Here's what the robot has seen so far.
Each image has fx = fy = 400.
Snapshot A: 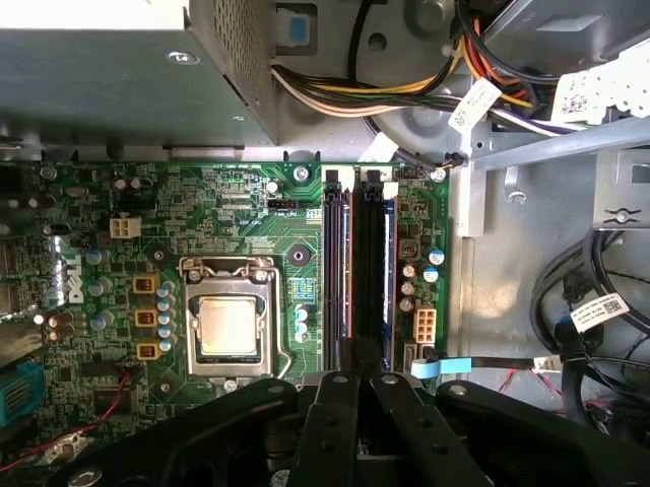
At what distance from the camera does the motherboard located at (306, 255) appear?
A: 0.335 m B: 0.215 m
B: 0.215 m
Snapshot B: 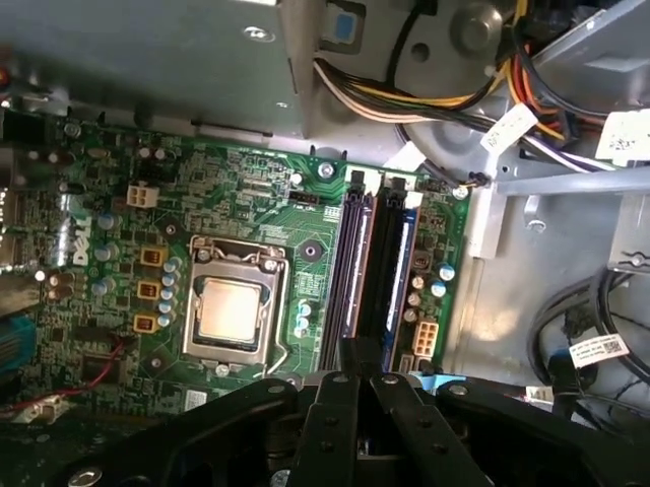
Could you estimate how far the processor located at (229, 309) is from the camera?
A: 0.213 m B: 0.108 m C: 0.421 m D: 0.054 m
A: 0.213 m
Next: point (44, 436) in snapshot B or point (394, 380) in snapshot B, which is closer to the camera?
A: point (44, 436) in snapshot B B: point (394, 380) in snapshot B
B: point (394, 380) in snapshot B
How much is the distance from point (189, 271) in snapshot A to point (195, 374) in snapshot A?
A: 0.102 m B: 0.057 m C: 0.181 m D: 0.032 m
B: 0.057 m
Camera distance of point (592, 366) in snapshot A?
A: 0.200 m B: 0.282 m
A: 0.200 m
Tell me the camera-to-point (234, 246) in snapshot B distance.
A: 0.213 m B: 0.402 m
A: 0.213 m
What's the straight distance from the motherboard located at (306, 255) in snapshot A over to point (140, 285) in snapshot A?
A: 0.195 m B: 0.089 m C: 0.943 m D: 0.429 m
B: 0.089 m
